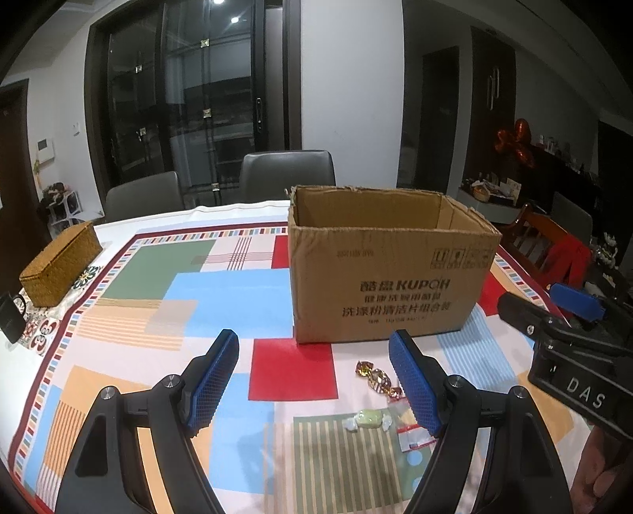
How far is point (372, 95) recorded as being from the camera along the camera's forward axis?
1063 mm

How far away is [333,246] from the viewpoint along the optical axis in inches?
8.10

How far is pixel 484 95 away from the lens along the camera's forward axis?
1.471 metres

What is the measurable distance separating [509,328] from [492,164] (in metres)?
2.599

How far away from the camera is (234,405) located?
0.216m

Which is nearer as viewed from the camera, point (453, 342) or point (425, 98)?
point (453, 342)

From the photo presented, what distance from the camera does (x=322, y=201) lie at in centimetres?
32.4

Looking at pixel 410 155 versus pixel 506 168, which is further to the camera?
pixel 410 155

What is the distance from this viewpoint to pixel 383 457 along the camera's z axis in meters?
0.169

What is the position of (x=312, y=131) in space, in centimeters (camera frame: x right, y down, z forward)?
(-0.7, -75.5, 118.6)

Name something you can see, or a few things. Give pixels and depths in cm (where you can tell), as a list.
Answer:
- wicker box (61, 269)
- patterned cloth (222, 291): 36.2 cm
- green candy (365, 420): 19.6 cm
- clear packet (409, 429)
- open cardboard box (390, 276): 22.4 cm

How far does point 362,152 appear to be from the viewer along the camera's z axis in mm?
1268

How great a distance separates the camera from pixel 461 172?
2071 mm

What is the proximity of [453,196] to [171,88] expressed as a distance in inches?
109.68

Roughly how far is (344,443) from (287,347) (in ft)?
0.434

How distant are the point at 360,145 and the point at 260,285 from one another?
1184 millimetres

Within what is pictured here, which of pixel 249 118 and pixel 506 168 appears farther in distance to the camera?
pixel 506 168

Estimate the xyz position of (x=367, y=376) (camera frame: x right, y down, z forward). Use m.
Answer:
(0.059, 0.119, 0.246)
